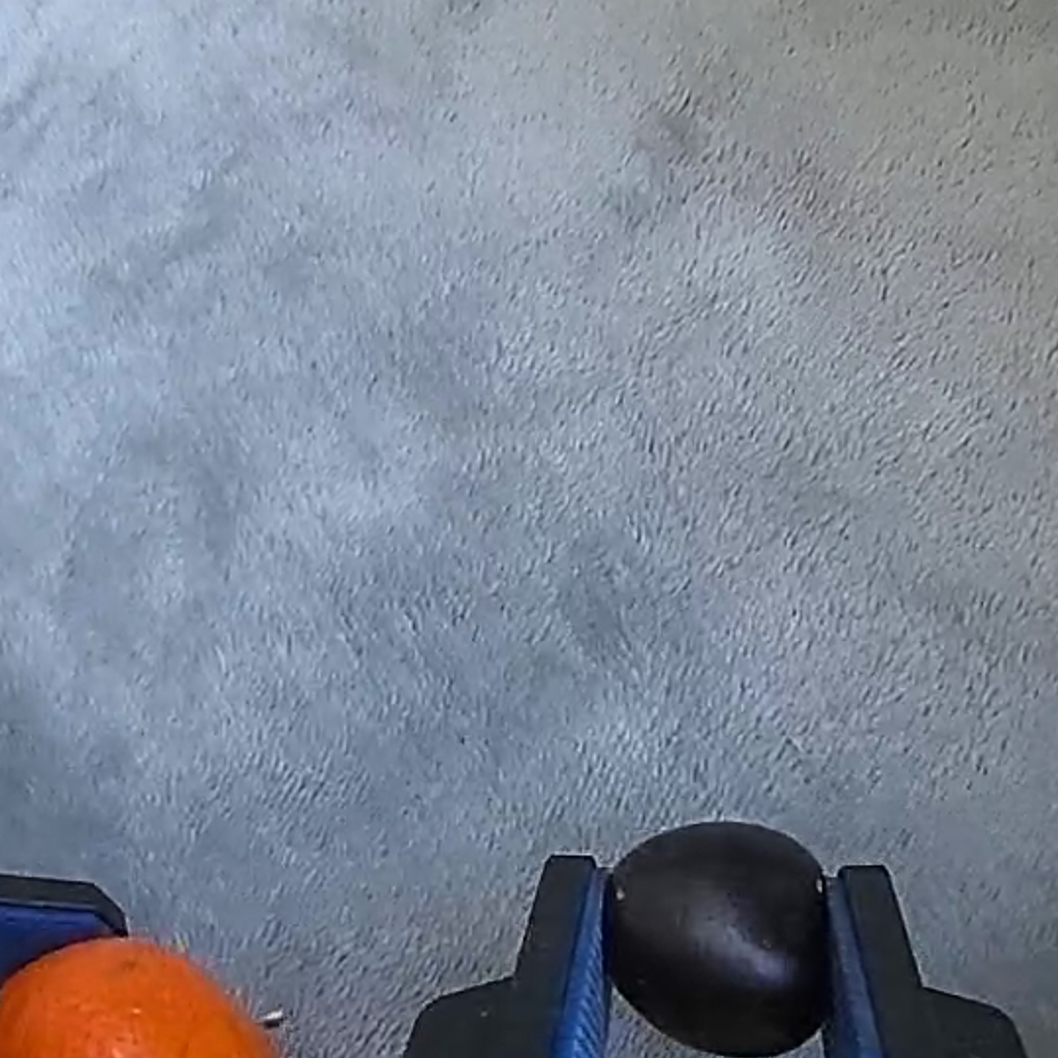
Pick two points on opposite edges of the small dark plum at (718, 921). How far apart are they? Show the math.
Physical span ~ 2.3 cm
Edge pixels: (718, 822), (718, 1057)
Span in the image = 1057 - 822 = 235 px
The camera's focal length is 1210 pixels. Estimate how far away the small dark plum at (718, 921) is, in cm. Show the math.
Depth = focal length * physical span / span in the image = 1210 * 2.3 / 235 = 11.8 cm
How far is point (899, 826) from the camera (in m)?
0.153
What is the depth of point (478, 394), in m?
0.173
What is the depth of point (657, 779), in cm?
15.8
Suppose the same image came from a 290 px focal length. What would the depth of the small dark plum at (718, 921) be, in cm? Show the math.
Depth = focal length * physical span / span in the image = 290 * 2.3 / 235 = 2.8 cm
